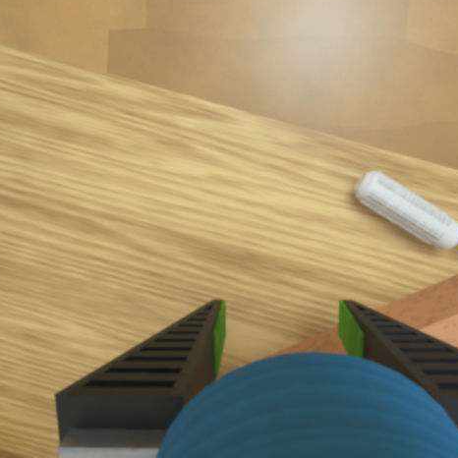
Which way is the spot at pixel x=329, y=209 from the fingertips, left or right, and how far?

right: 2.7cm

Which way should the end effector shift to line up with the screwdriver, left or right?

right

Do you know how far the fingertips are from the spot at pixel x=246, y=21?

~14.1cm

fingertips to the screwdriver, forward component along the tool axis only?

~2.0cm

